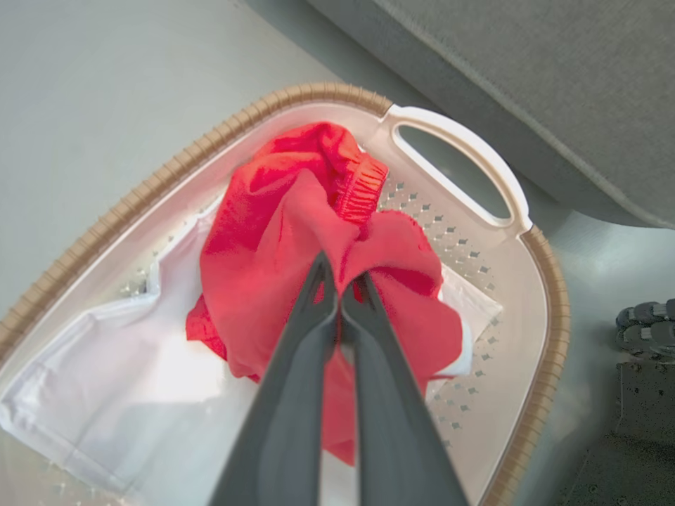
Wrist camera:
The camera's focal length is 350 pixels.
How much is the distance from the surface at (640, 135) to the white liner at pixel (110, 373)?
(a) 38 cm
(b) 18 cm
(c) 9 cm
a
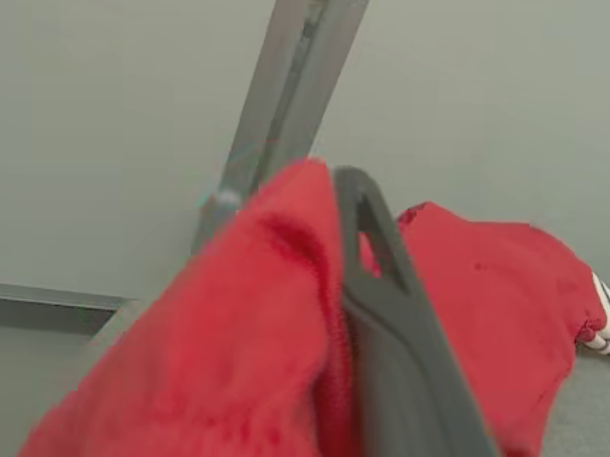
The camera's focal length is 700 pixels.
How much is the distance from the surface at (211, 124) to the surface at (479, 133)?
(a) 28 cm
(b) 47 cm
a
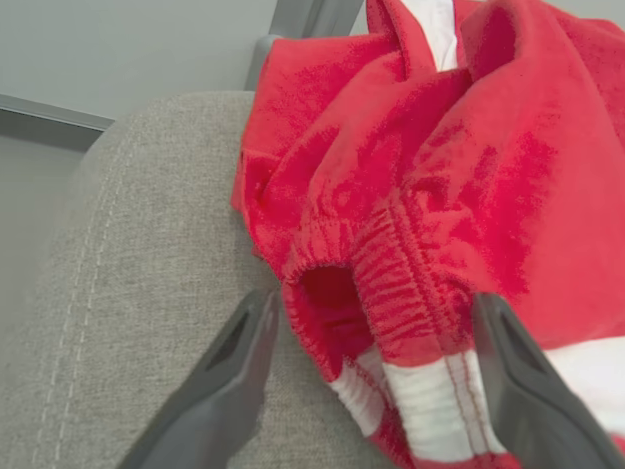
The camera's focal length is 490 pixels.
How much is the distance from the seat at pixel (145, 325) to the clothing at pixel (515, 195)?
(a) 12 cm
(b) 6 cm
a
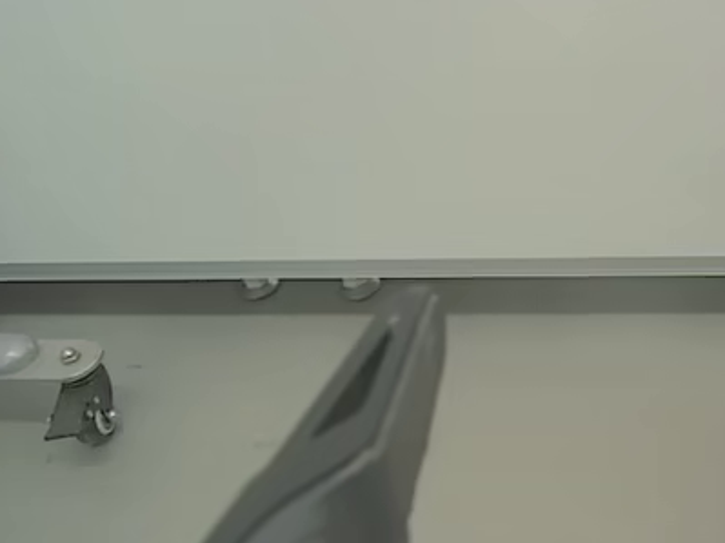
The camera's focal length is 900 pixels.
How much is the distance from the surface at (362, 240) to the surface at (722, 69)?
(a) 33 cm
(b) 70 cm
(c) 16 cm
a
